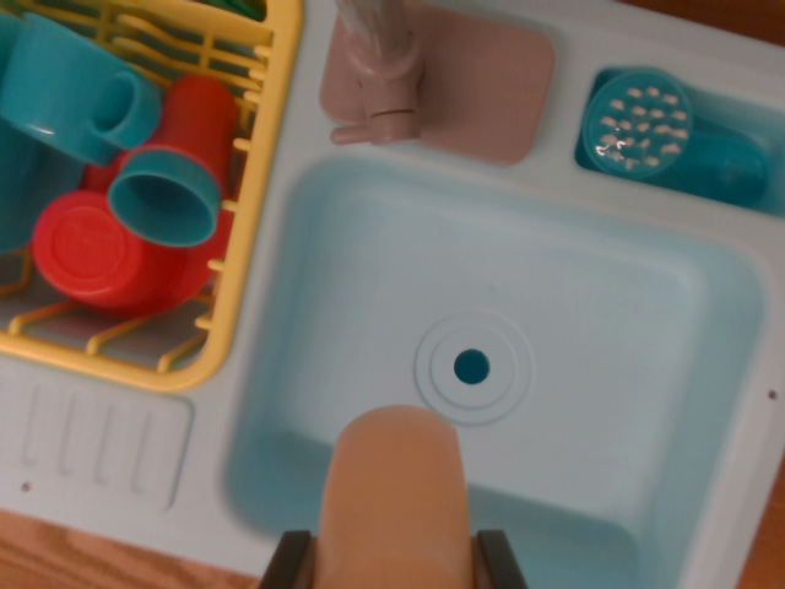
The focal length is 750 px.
[request] Set the gripper width for the drain @ x=472, y=365: how wide is it? Answer in cm. Leave out the unit.
[reply] 5.9
